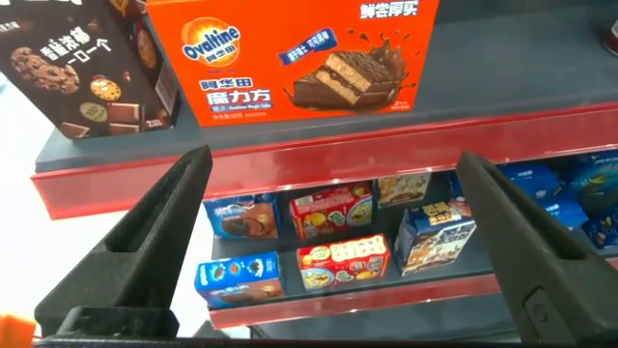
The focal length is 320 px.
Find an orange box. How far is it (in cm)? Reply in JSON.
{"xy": [277, 59], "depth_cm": 22.3}
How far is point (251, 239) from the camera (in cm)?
66.5
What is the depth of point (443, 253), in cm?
56.3
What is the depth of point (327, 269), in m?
0.55
